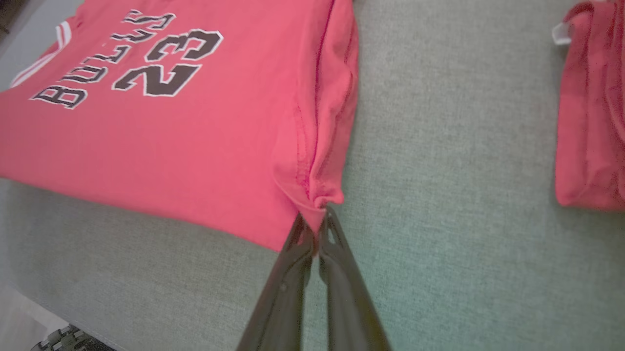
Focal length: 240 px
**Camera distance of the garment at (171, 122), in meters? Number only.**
0.188

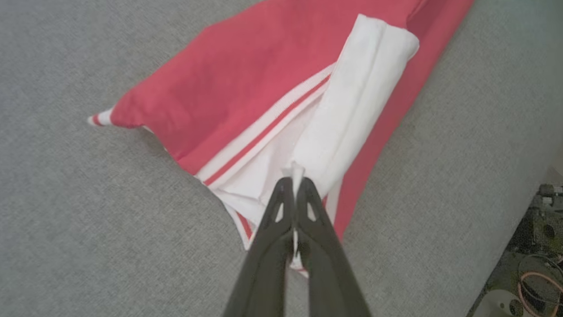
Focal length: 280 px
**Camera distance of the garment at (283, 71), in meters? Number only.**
0.198

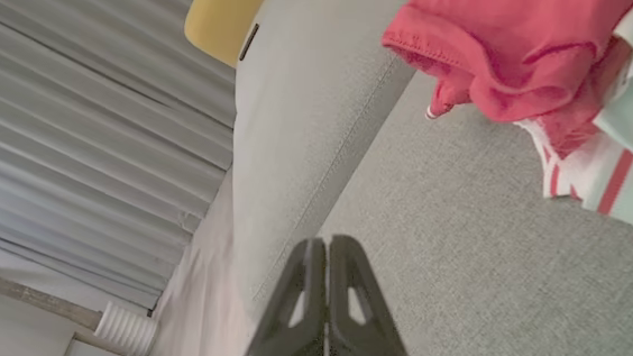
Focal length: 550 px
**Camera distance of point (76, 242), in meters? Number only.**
4.108

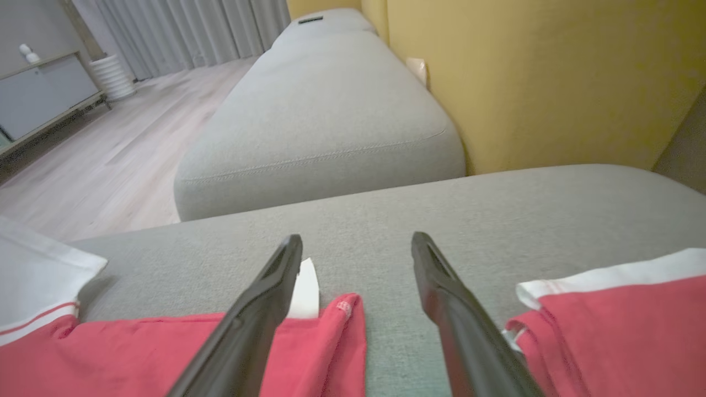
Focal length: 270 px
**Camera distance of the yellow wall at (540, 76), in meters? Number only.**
0.348

